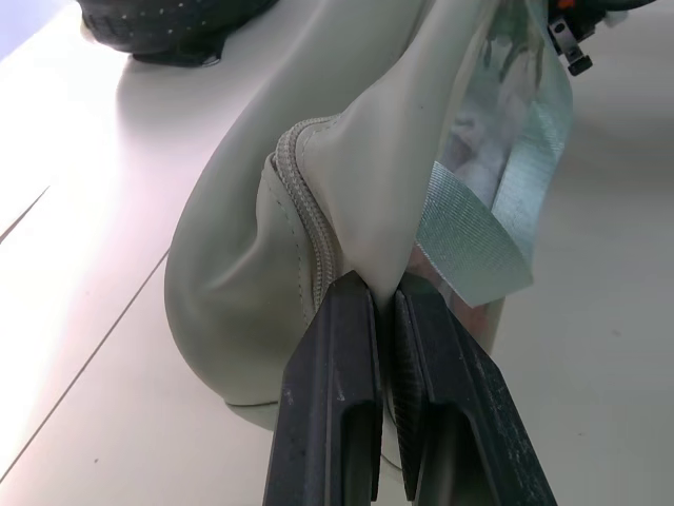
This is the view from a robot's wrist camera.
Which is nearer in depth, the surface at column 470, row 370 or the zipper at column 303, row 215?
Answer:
It's the surface at column 470, row 370.
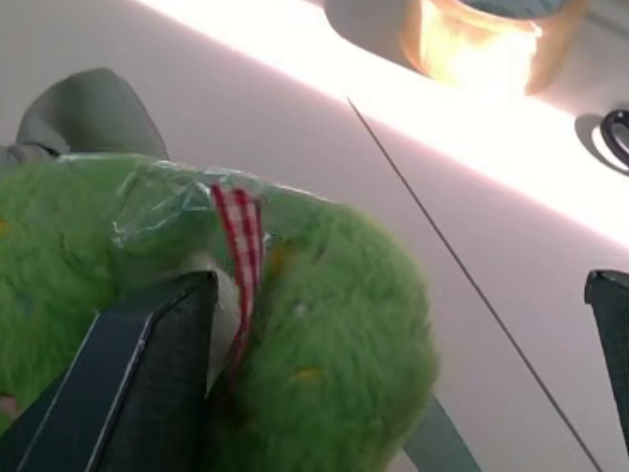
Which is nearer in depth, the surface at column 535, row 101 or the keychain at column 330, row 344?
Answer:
It's the keychain at column 330, row 344.
